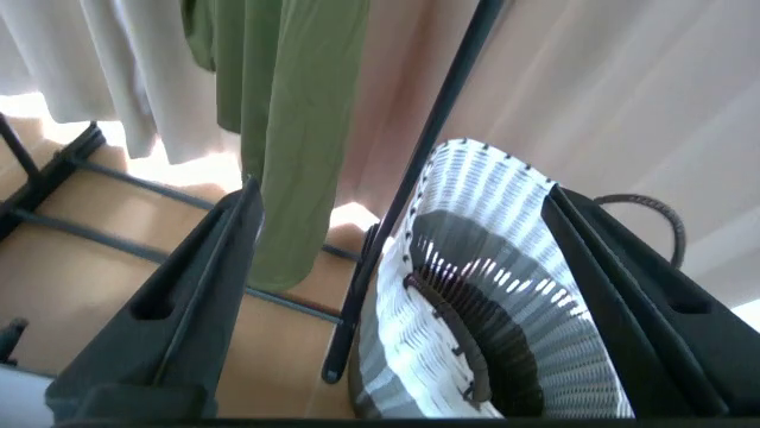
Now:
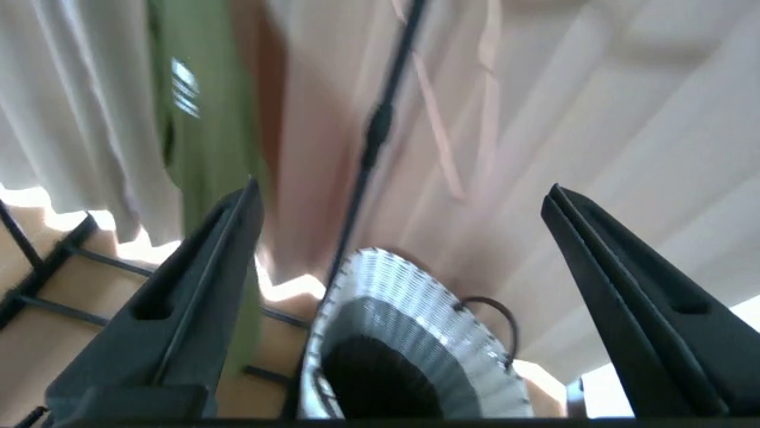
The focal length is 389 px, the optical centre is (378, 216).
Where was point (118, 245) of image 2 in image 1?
[129, 158]
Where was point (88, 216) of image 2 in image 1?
[94, 126]
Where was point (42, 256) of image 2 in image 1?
[40, 168]
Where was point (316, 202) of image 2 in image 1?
[382, 86]
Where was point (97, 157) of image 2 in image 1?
[99, 28]
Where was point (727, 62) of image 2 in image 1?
out of view
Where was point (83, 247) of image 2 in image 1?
[89, 159]
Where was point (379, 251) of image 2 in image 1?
[471, 143]
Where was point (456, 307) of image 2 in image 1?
hidden
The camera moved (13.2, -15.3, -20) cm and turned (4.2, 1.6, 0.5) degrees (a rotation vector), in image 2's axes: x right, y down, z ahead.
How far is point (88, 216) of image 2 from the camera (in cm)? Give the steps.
Match in image 1: (94, 126)
Lens distortion: small
With the camera's turn undone = (94, 126) rotated by (-4.2, -1.6, -0.5) degrees = (81, 157)
Parallax in y = 157 - 216 = -59 px
Pixels from centre = 157 - 216 = -59 px
Depth = (focal length * move down - pixels from centre * move ahead) / parallax = (389 * (-15.3) - (-59) * (-20)) / (-59) = (-5951.7 - 1180) / (-59) = -7131.7 / (-59) = 120.9 cm
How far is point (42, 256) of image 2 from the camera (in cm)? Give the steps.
Match in image 1: (40, 168)
Lens distortion: small
With the camera's turn undone = (40, 168) rotated by (-4.2, -1.6, -0.5) degrees = (22, 199)
Parallax in y = 199 - 256 = -57 px
Pixels from centre = 199 - 216 = -17 px
Depth = (focal length * move down - pixels from centre * move ahead) / parallax = (389 * (-15.3) - (-17) * (-20)) / (-57) = (-5951.7 - 340) / (-57) = -6291.7 / (-57) = 110.4 cm
